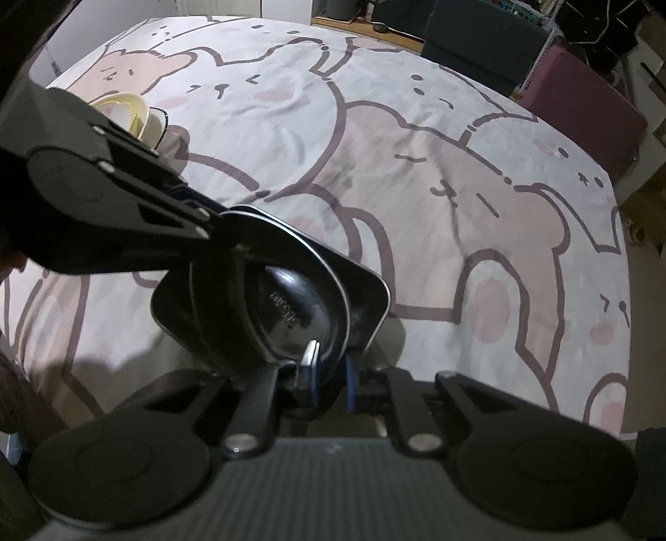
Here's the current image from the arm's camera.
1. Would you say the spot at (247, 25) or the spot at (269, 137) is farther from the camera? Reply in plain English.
Of the pair the spot at (247, 25) and the spot at (269, 137), the one farther out is the spot at (247, 25).
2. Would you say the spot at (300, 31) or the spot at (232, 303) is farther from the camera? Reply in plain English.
Of the pair the spot at (300, 31) and the spot at (232, 303), the one farther out is the spot at (300, 31).
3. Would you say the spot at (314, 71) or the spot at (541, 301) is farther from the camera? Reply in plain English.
Of the pair the spot at (314, 71) and the spot at (541, 301), the one farther out is the spot at (314, 71).
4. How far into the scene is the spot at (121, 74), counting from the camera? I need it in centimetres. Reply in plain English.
The spot at (121, 74) sits 37.3 centimetres from the camera.
